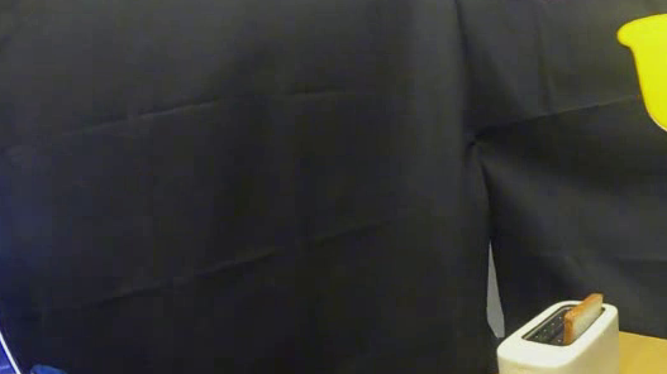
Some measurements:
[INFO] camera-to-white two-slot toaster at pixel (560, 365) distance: 39.5 cm.
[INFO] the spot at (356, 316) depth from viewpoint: 90.6 cm.
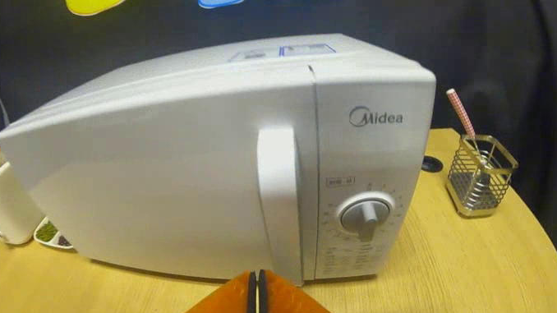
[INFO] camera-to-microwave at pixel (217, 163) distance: 17.0 cm.
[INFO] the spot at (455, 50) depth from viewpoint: 49.9 cm.
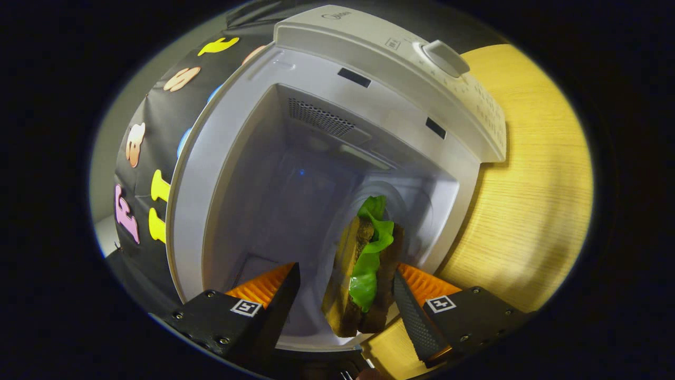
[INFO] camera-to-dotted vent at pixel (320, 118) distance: 12.7 cm.
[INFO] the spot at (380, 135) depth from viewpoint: 12.1 cm.
